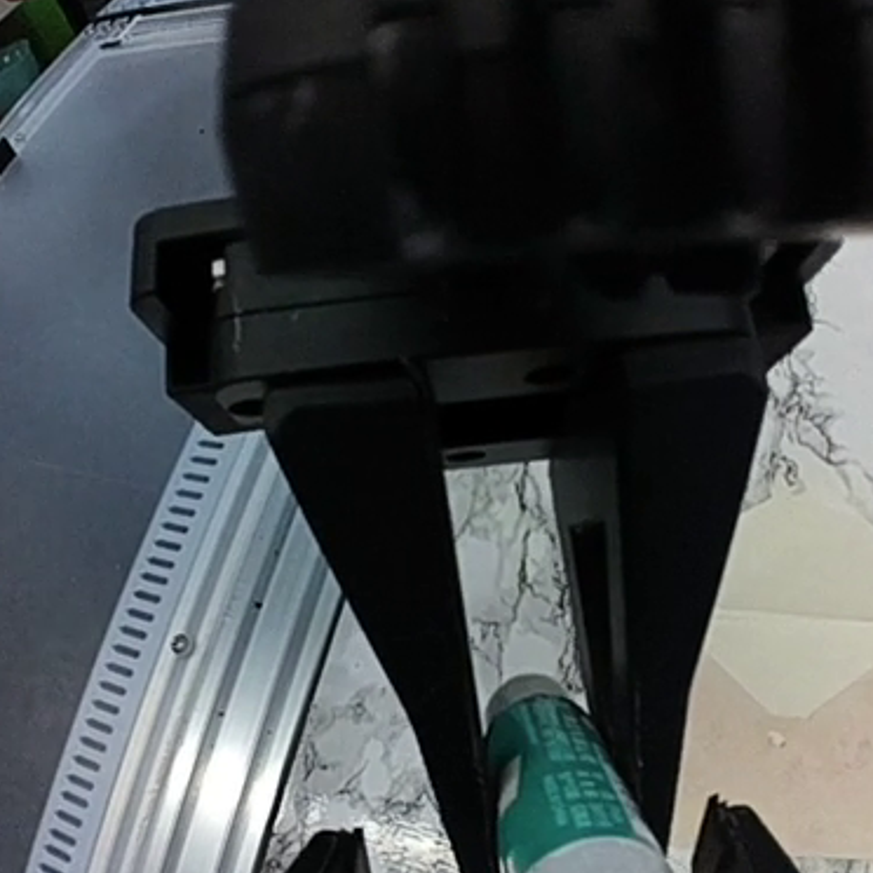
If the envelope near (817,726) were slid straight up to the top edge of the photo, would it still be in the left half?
No.
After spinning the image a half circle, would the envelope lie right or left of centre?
Left.
